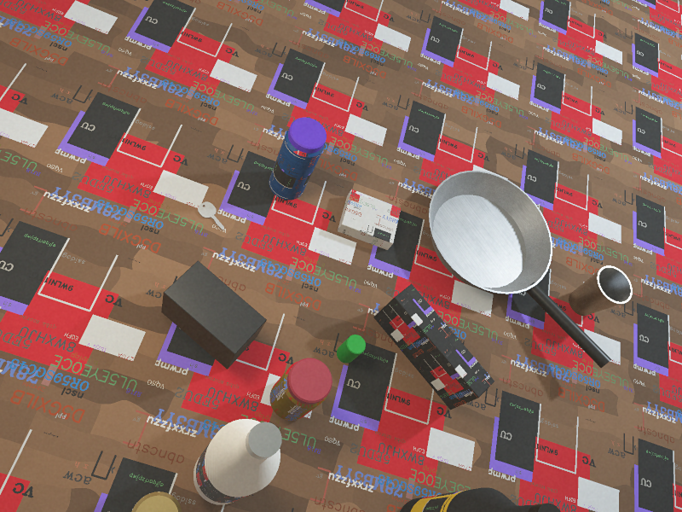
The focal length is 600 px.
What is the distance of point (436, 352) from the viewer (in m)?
0.865

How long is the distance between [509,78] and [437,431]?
2.577 feet

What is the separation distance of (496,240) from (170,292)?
59.3cm

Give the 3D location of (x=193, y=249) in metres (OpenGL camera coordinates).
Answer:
(-0.223, 0.010, -0.906)

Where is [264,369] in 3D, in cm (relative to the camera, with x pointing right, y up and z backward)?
(-11.0, -16.3, -86.2)

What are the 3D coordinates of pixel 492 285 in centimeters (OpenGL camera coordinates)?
(26.4, -5.1, -103.9)

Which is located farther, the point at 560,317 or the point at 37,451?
the point at 560,317

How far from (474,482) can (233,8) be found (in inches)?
36.84

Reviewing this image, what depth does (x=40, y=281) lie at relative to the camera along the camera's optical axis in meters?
0.820

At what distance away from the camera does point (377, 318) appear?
0.942 m

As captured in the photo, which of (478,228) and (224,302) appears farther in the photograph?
(478,228)

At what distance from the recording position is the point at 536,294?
101.0 centimetres

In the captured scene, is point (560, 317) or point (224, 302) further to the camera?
point (560, 317)

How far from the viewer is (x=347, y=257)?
3.218ft

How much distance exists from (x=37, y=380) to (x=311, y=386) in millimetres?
354

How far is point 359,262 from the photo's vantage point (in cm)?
98.4

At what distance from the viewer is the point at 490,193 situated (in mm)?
1113

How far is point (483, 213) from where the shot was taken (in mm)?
1102

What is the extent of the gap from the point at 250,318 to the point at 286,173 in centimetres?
24.5

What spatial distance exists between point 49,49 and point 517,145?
2.865 feet

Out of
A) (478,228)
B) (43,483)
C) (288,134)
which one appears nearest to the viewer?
(43,483)

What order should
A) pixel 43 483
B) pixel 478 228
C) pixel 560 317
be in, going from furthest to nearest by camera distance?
pixel 478 228 → pixel 560 317 → pixel 43 483

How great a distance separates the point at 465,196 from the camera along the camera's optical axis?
1.106 meters
